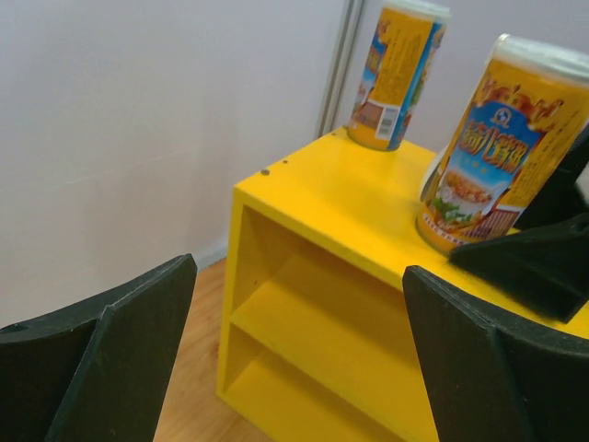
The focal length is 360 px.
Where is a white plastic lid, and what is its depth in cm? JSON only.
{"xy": [440, 14], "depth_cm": 32.6}
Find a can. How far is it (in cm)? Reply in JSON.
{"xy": [409, 31], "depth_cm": 33.0}
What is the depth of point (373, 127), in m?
0.388
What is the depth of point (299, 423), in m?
0.480
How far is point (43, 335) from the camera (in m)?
0.067
